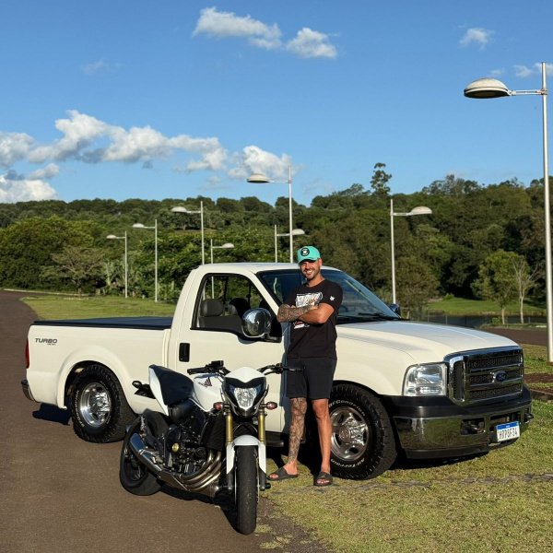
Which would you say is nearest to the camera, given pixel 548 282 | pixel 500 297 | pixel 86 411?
pixel 86 411

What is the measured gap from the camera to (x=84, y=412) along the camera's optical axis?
9.68m

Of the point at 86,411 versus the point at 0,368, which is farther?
the point at 0,368

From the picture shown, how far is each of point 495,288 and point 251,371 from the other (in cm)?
7260

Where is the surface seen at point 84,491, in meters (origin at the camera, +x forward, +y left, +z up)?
(7.43, 1.68, -1.88)

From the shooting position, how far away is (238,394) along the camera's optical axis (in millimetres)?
6102

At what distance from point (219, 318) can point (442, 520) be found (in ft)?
11.3

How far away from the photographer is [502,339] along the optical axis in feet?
26.8

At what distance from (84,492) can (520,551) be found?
3.76 meters

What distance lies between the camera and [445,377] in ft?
23.6

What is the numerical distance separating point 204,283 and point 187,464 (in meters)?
2.65

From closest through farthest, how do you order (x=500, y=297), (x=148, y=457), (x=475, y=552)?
(x=475, y=552) → (x=148, y=457) → (x=500, y=297)

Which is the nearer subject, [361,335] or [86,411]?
[361,335]

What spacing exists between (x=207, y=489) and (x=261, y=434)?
1.98 feet

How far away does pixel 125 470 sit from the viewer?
754cm

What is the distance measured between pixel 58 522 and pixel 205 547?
136 centimetres

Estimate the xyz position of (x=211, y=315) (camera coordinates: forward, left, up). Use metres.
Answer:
(8.81, 0.67, -0.41)

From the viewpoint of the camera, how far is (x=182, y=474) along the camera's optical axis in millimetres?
6582

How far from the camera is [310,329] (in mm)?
7312

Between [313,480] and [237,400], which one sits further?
[313,480]

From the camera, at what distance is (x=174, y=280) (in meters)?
75.3

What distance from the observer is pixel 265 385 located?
6.25 metres

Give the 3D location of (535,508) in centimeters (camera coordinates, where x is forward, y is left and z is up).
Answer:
(651, -199, -178)
